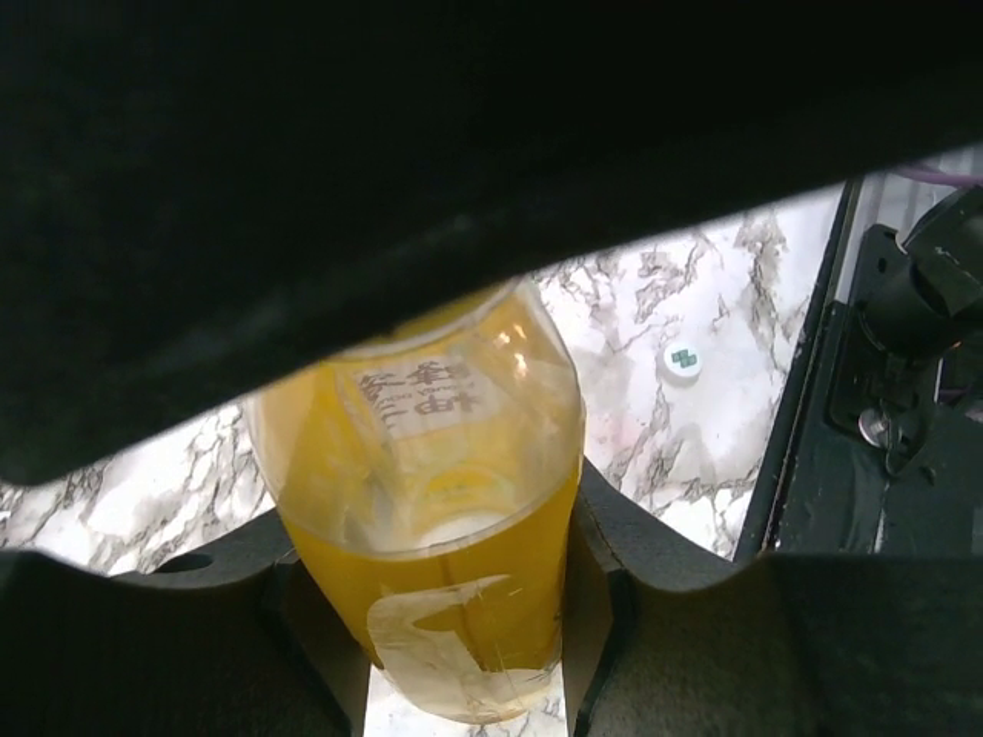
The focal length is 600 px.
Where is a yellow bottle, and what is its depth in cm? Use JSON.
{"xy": [415, 461], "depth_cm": 7.4}
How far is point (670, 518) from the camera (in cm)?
38.4
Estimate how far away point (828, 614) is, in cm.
3.4
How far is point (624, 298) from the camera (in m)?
0.454
